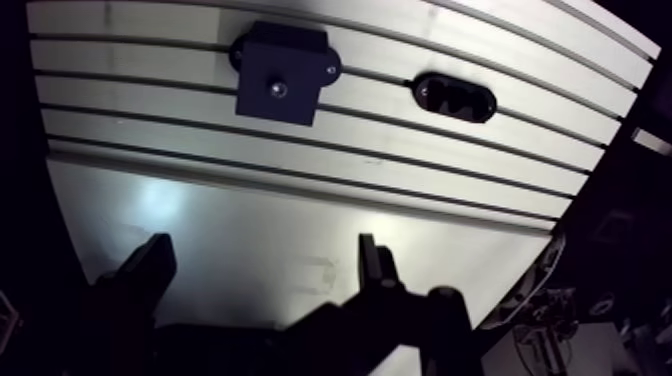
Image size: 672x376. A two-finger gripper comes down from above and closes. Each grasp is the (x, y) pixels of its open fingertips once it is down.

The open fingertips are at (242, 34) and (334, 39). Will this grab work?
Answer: Yes

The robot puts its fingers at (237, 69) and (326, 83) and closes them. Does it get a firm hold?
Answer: Yes

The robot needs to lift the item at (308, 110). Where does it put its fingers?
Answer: [[235, 67], [328, 83]]

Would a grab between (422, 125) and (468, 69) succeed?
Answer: Yes

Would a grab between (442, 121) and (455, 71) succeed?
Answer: Yes

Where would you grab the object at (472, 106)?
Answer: [[447, 125], [462, 69]]

